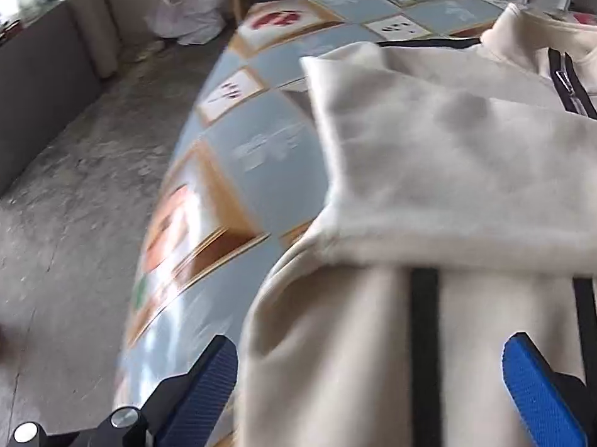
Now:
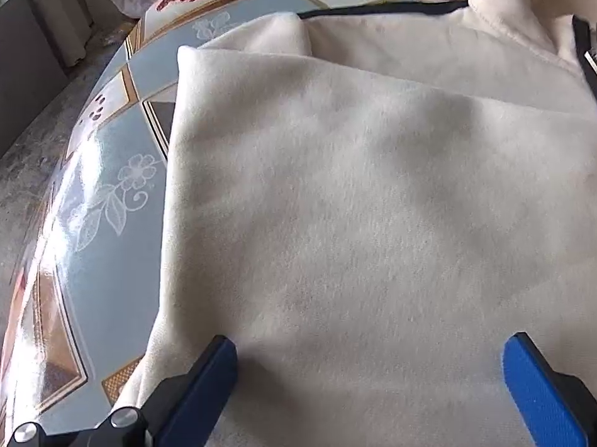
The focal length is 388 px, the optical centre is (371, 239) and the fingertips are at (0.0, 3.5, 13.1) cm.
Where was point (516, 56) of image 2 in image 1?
[511, 74]
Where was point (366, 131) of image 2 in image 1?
[431, 110]
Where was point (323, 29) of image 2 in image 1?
[393, 54]
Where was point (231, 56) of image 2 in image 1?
[348, 66]
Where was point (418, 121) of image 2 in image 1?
[458, 107]
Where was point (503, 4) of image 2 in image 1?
[502, 41]
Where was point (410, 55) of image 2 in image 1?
[447, 72]
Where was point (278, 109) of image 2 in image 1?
[381, 94]
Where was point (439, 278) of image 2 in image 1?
[476, 178]
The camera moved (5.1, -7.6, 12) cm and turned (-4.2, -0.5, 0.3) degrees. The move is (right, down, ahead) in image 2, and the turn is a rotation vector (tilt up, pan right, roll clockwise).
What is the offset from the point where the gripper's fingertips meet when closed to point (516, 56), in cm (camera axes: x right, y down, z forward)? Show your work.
In image 1: (511, 74)
Lens distortion: too large to triangulate
Depth ≈ 21.2 cm
Right of the camera ≈ 9.1 cm
Down from the camera ≈ -11.5 cm
Offset = (right, down, depth) - fingertips = (9.1, -11.5, 21.2) - (0.0, 3.5, 13.1) = (9.1, -15.0, 8.1) cm
Would the fingertips close on that exact spot? no
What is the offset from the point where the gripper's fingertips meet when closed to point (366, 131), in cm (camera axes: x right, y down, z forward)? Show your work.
In image 1: (431, 110)
Lens distortion: too large to triangulate
Depth ≈ 15.6 cm
Right of the camera = (x - centre x) * depth / focal length = (366 - 371) * 15.6 / 388 = -0.2 cm
Down from the camera = (y - centre y) * depth / focal length = (131 - 239) * 15.6 / 388 = -4.3 cm
Offset = (right, down, depth) - fingertips = (-0.2, -4.3, 15.6) - (0.0, 3.5, 13.1) = (-0.2, -7.8, 2.5) cm
Would the fingertips close on that exact spot? no
